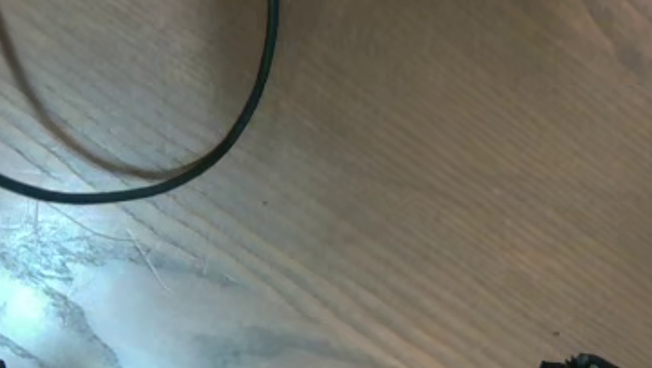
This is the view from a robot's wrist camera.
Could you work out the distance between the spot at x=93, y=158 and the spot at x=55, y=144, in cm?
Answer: Roughly 1.7 cm.
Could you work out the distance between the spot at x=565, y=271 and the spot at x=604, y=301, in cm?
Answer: Roughly 2.8 cm.
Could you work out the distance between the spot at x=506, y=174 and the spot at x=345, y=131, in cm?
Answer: Roughly 8.1 cm.
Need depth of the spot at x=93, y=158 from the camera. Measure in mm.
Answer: 245 mm.
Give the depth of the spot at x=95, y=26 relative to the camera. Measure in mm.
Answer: Approximately 236 mm.
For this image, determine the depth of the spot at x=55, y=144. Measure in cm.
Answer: The spot at x=55, y=144 sits about 24.1 cm away.
